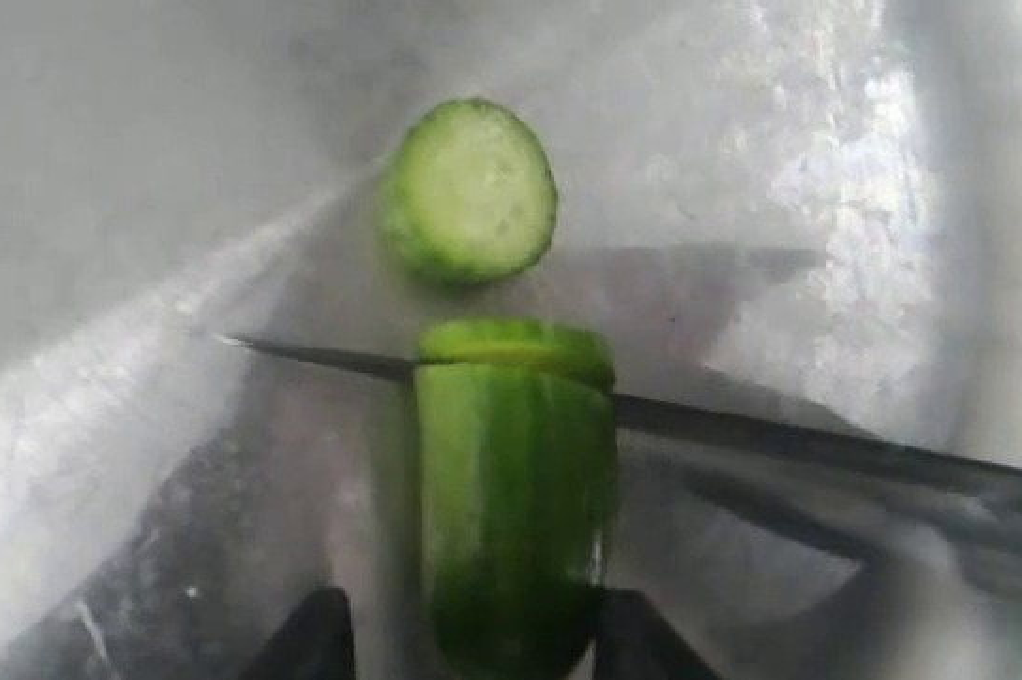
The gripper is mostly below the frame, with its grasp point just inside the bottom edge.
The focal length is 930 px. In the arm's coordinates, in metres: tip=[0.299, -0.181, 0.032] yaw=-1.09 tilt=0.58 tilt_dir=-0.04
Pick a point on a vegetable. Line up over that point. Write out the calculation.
Vegetable: at (510, 526)
Spot straight below the gripper: (473, 657)
Offset right in the image ≈ -0.001 m
Offset up in the image ≈ 0.016 m
Image right, in the arm's axes = (cos(yaw), sin(yaw)) = (cos(-1.09), sin(-1.09)) = (0.462, -0.887)
Image up, in the arm's axes = (-sin(yaw), cos(yaw)) = (0.887, 0.462)
Move = offset right × image right + offset up × image up = -0.001 × (0.462, -0.887) + 0.016 × (0.887, 0.462) = (0.014, 0.008) m
Target = tip + move = (0.299, -0.181) + (0.014, 0.008) = (0.313, -0.173) m
Length of the move = √(0.014² + 0.008²) = 0.016 m
Lined up before the move (within 0.02 m)? 0.016 < 0.02, so yes
